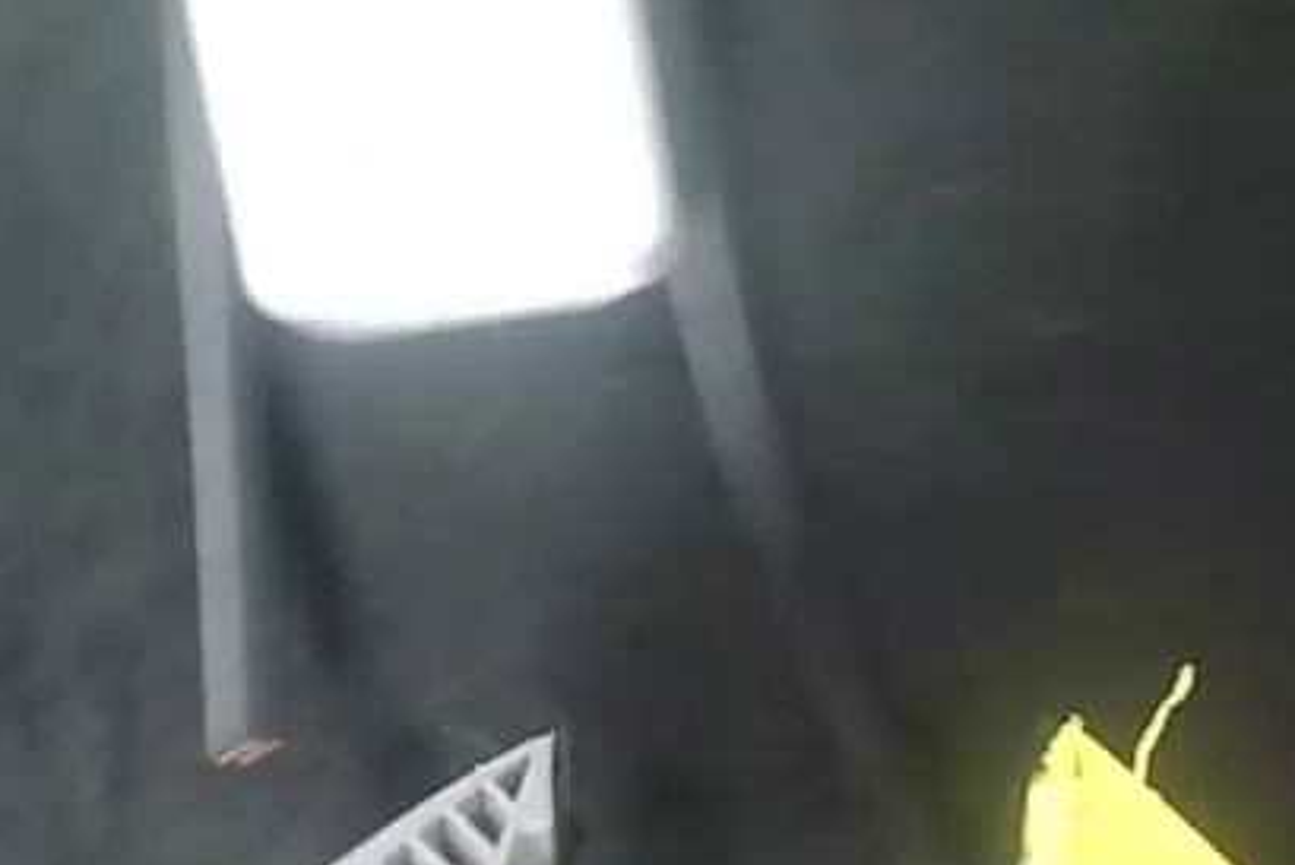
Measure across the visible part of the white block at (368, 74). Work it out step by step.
Physical size: about 3.8 cm
Opposite edges: (203, 97), (642, 37)
Apparent size = sqrt((642 - 203)^2 + (97 - 37)^2) = 443 px
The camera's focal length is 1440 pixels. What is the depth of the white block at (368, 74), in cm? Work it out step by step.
Distance from the camera = focal length * physical size / apparent size = 1440 * 3.8 / 443 = 12.4 cm
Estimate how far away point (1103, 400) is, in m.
0.139
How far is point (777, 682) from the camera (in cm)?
13.8
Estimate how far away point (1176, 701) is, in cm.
14.1
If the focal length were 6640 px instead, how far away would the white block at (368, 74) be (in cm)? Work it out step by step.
Distance from the camera = focal length * physical size / apparent size = 6640 * 3.8 / 443 = 57.0 cm
